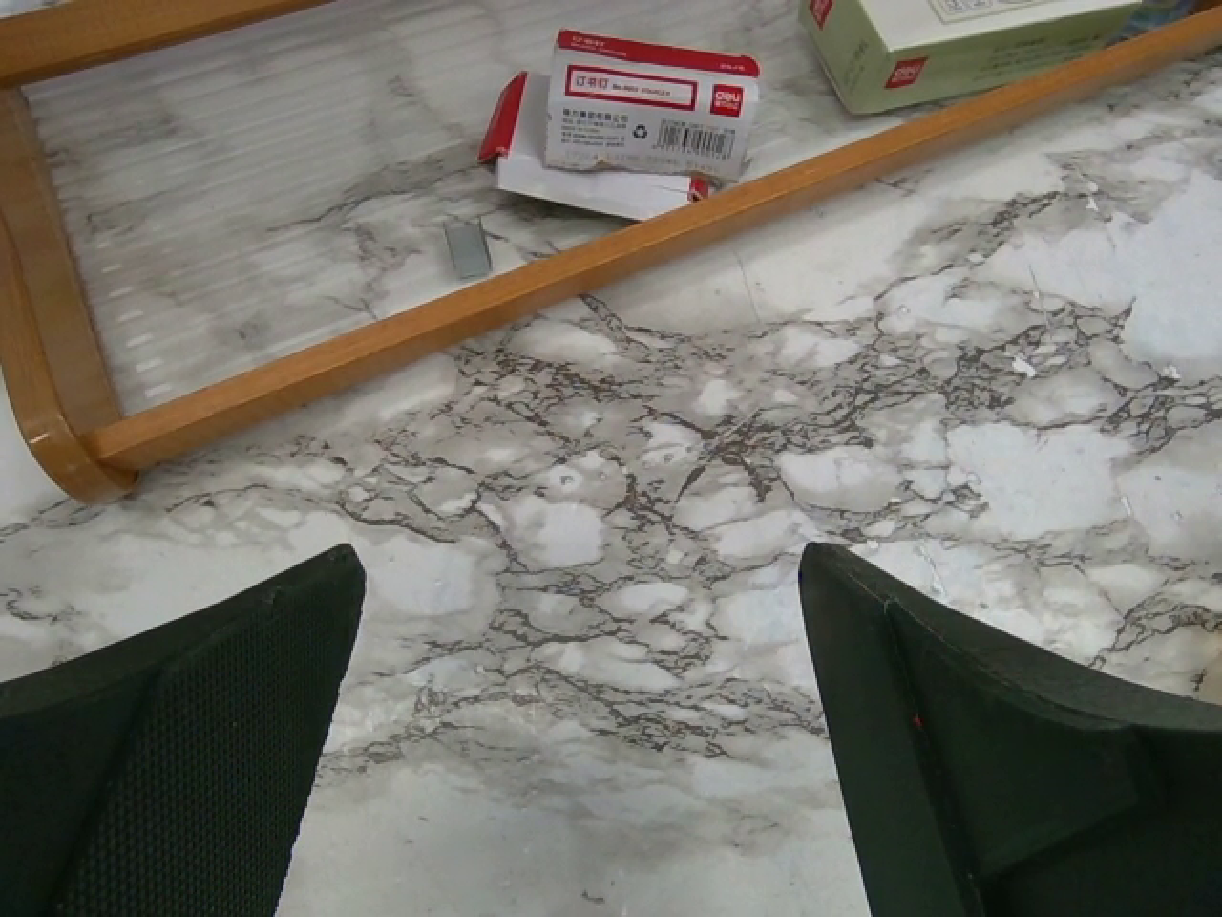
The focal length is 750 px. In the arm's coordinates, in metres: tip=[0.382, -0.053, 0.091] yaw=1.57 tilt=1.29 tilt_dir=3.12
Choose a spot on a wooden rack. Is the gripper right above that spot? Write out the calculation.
Wooden rack: pixel (90, 447)
Where the gripper would land: (579, 637)
Offset right in the picture ≈ -0.131 m
Offset up in the picture ≈ 0.043 m
Picture right, in the arm's axes = (cos(yaw), sin(yaw)) = (cos(1.57), sin(1.57)) = (0.001, 1.000)
Picture up, in the arm's axes = (-sin(yaw), cos(yaw)) = (-1.000, 0.001)
Move = offset right × picture right + offset up × picture up = -0.131 × (0.001, 1.000) + 0.043 × (-1.000, 0.001) = (-0.043, -0.131) m
New position = tip + move = (0.382, -0.053) + (-0.043, -0.131) = (0.339, -0.184) m
Distance to move = √((-0.043)² + (-0.131)²) = 0.138 m
Lined up (within 0.02 m)? 0.138 ≥ 0.02, so no
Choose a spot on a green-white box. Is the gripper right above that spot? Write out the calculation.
Green-white box: pixel (892, 52)
Where the gripper would land: (579, 637)
Offset right in the picture ≈ 0.108 m
Offset up in the picture ≈ 0.197 m
Picture right, in the arm's axes = (cos(yaw), sin(yaw)) = (cos(1.57), sin(1.57)) = (0.001, 1.000)
Picture up, in the arm's axes = (-sin(yaw), cos(yaw)) = (-1.000, 0.001)
Move = offset right × picture right + offset up × picture up = 0.108 × (0.001, 1.000) + 0.197 × (-1.000, 0.001) = (-0.197, 0.108) m
New position = tip + move = (0.382, -0.053) + (-0.197, 0.108) = (0.185, 0.055) m
Distance to move = √((-0.197)² + 0.108²) = 0.225 m
Lined up (within 0.02 m)? 0.225 ≥ 0.02, so no
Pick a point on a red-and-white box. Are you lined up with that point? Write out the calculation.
Red-and-white box: pixel (638, 106)
Where the gripper would land: (579, 637)
Offset right in the picture ≈ 0.017 m
Offset up in the picture ≈ 0.162 m
Picture right, in the arm's axes = (cos(yaw), sin(yaw)) = (cos(1.57), sin(1.57)) = (0.001, 1.000)
Picture up, in the arm's axes = (-sin(yaw), cos(yaw)) = (-1.000, 0.001)
Move = offset right × picture right + offset up × picture up = 0.017 × (0.001, 1.000) + 0.162 × (-1.000, 0.001) = (-0.162, 0.017) m
New position = tip + move = (0.382, -0.053) + (-0.162, 0.017) = (0.220, -0.036) m
Distance to move = √((-0.162)² + 0.017²) = 0.163 m
Lined up (within 0.02 m)? 0.163 ≥ 0.02, so no
